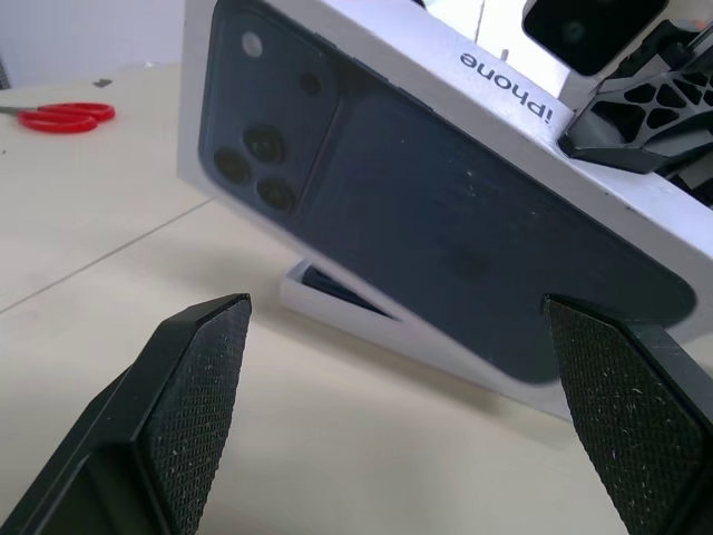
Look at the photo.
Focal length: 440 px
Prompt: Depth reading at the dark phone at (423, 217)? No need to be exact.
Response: about 15 cm

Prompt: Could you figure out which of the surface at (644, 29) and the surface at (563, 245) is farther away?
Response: the surface at (644, 29)

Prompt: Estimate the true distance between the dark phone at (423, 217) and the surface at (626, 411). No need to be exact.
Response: about 9 cm

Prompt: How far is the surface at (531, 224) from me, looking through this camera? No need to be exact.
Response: about 13 cm

